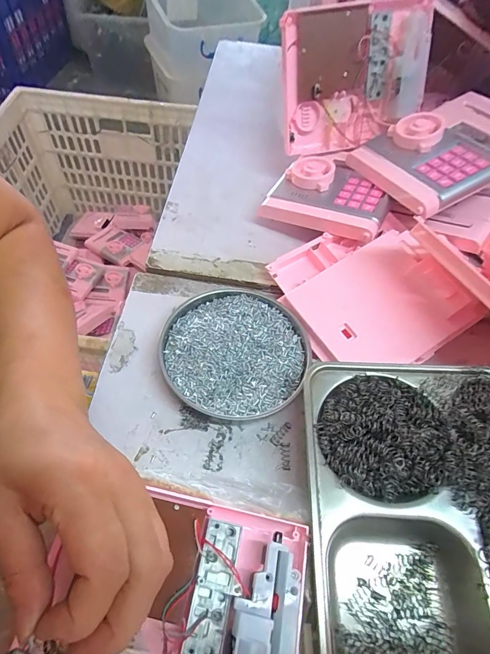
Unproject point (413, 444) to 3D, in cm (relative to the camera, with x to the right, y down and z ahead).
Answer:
(11.8, 8.4, 26.5)

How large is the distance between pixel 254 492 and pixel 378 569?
0.342 ft

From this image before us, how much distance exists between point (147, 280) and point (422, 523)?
13.03 inches

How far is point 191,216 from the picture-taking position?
0.46m

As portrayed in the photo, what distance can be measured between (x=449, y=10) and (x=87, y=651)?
0.71 m

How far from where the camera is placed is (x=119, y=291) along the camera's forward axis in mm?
1066

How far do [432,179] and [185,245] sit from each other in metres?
0.26

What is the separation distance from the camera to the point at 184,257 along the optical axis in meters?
0.42

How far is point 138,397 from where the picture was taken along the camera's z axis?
326 millimetres

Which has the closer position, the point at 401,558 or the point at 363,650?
the point at 363,650

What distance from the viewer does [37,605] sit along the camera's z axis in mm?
139

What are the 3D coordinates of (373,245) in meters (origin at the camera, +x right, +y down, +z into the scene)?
(0.128, -0.080, 0.398)

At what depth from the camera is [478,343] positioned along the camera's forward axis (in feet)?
1.35

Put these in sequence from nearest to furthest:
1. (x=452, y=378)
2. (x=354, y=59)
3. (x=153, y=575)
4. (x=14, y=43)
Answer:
(x=153, y=575), (x=452, y=378), (x=354, y=59), (x=14, y=43)

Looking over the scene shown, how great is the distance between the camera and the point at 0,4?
66.97 inches

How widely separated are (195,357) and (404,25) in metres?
0.43

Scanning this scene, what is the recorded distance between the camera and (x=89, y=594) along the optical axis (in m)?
0.13

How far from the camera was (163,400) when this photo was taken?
0.33 meters

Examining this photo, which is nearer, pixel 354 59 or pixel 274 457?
pixel 274 457

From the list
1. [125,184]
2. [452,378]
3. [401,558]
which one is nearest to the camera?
[401,558]

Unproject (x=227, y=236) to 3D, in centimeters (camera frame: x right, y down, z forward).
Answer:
(-2.3, -10.3, 44.8)

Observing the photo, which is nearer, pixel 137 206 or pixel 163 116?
pixel 163 116

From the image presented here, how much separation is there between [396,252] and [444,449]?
0.671 feet
